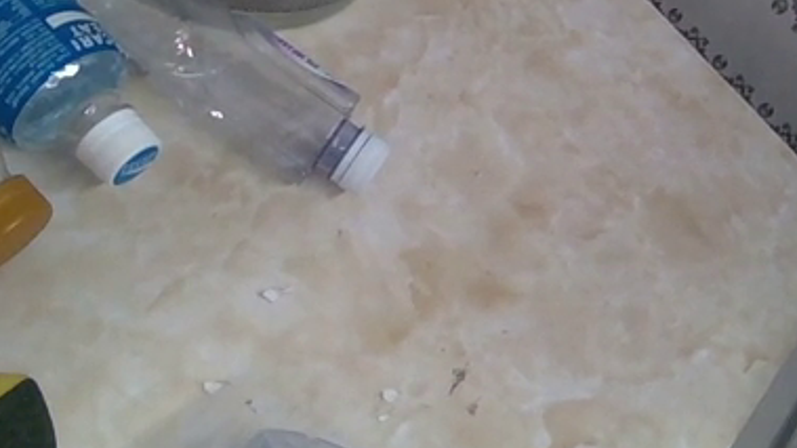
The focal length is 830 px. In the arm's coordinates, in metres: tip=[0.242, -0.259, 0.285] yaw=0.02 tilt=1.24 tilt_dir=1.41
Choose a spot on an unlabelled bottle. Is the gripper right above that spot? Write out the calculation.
Unlabelled bottle: at (226, 62)
Spot straight below the gripper: below the image
Gap right in the image: about -0.015 m
Gap up in the image: about 0.270 m
Image right, in the arm's axes = (cos(yaw), sin(yaw)) = (cos(0.02), sin(0.02)) = (1.000, 0.020)
Image up, in the arm's axes = (-sin(yaw), cos(yaw)) = (-0.020, 1.000)
Move = gap right * image right + gap up * image up = -0.015 * (1.000, 0.020) + 0.270 * (-0.020, 1.000) = (-0.020, 0.270) m
Goal = tip + move = (0.242, -0.259) + (-0.020, 0.270) = (0.222, 0.011) m
Length of the move = sqrt((-0.020)^2 + 0.270^2) = 0.271 m
Lined up (within 0.02 m)? 0.271 >= 0.02, so no
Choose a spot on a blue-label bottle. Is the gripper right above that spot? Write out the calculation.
Blue-label bottle: at (26, 51)
Spot straight below the gripper: below the image
Gap right in the image: about -0.095 m
Gap up in the image: about 0.208 m
Image right, in the arm's axes = (cos(yaw), sin(yaw)) = (cos(0.02), sin(0.02)) = (1.000, 0.020)
Image up, in the arm's axes = (-sin(yaw), cos(yaw)) = (-0.020, 1.000)
Move = gap right * image right + gap up * image up = -0.095 * (1.000, 0.020) + 0.208 * (-0.020, 1.000) = (-0.099, 0.206) m
Goal = tip + move = (0.242, -0.259) + (-0.099, 0.206) = (0.143, -0.053) m
Length of the move = sqrt((-0.099)^2 + 0.206^2) = 0.229 m
Lined up (within 0.02 m)? 0.229 >= 0.02, so no
